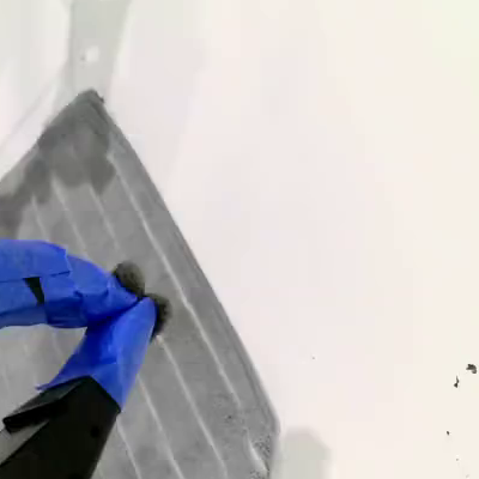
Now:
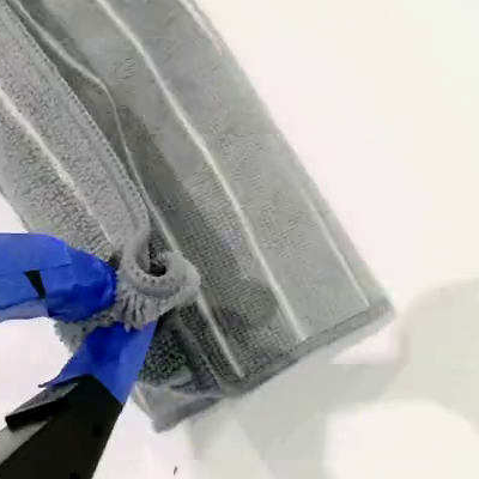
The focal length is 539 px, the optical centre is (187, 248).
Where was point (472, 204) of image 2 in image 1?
[433, 410]
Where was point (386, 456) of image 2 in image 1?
out of view
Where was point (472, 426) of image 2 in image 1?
out of view
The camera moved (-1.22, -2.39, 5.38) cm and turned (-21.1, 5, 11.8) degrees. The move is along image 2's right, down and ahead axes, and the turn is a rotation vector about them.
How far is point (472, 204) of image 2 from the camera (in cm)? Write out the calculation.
Same point in image 1: (433, 410)
Lens distortion: small
Without the rotation = (433, 410) rotated by (21.1, -5, -11.8) degrees = (379, 160)
Shift in x = 379 - 472 = -93 px
Pixels from centre = 379 - 187 = 192 px
Depth = (focal length * move right - pixels from centre * move ahead) / shift = (539 * (-1.22) - 192 * 5.38) / (-93) = (-657.58 - 1032.96) / (-93) = -1690.54 / (-93) = 18.2 cm
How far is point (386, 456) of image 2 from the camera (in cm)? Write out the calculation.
Same point in image 1: out of view, so can't triangulate
Depth by eye ~ 21.0 cm
